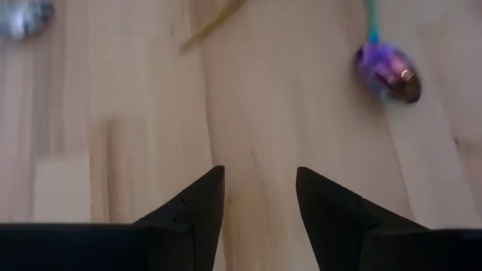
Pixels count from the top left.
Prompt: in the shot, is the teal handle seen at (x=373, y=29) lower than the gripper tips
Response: No.

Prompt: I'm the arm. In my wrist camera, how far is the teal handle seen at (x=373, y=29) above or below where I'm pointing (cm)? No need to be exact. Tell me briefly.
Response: Moving 7 cm up aligns it.

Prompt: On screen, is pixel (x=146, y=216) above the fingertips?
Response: No.

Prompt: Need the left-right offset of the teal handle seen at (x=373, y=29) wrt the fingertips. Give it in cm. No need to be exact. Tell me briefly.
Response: Around 10 cm right.

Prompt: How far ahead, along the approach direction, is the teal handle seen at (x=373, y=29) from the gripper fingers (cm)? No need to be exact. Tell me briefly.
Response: 13 cm along the approach axis.

